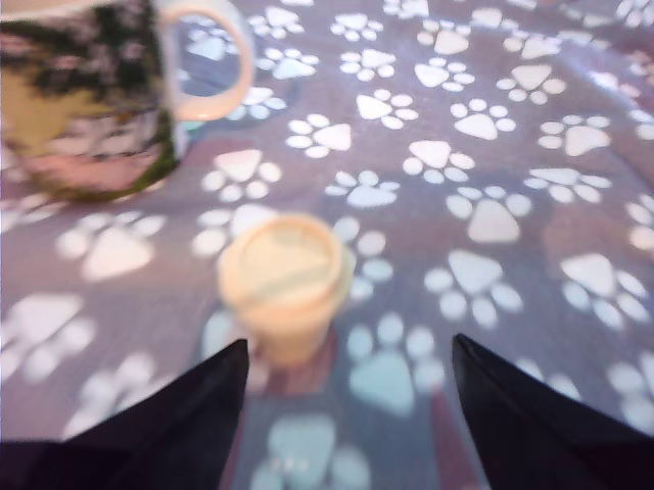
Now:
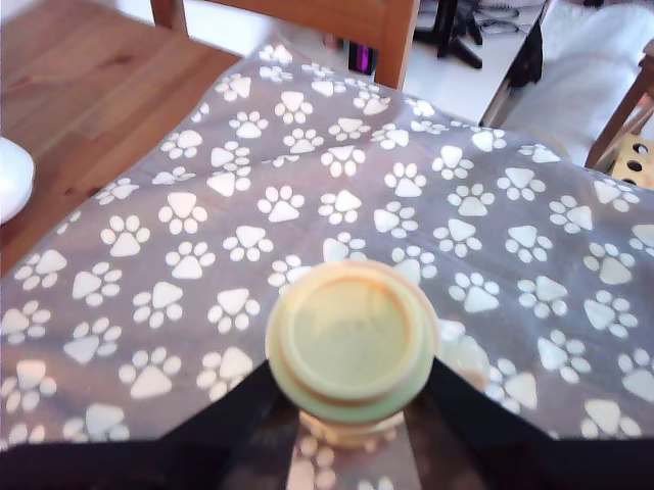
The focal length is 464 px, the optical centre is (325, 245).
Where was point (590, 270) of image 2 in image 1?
[424, 42]
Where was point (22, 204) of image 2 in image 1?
out of view
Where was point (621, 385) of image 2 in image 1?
[454, 128]
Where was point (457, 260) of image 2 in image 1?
[271, 39]
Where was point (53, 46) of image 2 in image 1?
out of view
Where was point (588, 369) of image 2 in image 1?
[415, 117]
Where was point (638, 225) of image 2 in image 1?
[479, 8]
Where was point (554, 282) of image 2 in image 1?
[383, 52]
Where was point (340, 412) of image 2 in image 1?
moved
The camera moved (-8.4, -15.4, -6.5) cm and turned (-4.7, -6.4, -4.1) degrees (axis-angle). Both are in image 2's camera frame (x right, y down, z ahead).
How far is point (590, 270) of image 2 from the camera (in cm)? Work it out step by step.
Match in image 1: (424, 42)
Lens distortion: small
With the camera's turn undone = (424, 42) rotated by (4.7, 6.4, 4.1) degrees = (502, -3)
Shift in y = -3 − 270 = -273 px
Pixels from centre = -3 − 245 = -248 px
Depth = (focal length × move down − pixels from centre × move ahead) / shift = (464 × (-15.4) − (-248) × (-6.5)) / (-273) = (-7145.6 − 1612) / (-273) = -8757.6 / (-273) = 32.1 cm
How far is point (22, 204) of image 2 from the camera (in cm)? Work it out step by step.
Match in image 1: out of view, so can't triangulate
Estimated depth ≈ 34.9 cm
